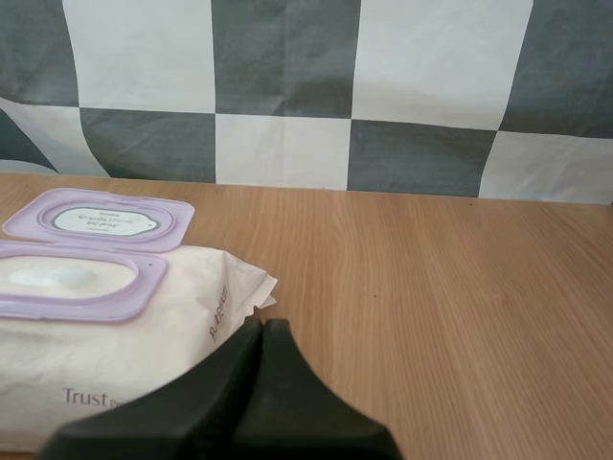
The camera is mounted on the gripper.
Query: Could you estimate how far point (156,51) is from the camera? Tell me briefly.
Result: Approximately 396 mm.
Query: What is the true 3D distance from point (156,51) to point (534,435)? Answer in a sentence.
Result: I get 466 mm.
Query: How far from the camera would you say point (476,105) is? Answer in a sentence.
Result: It's roughly 379 mm from the lens.
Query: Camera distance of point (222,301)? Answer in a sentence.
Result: It's about 215 mm away.
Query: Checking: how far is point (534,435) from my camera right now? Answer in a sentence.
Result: It's 207 mm away.
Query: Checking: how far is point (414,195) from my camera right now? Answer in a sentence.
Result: The camera is 429 mm from point (414,195).
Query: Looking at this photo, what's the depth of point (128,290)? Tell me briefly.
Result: Depth: 193 mm.
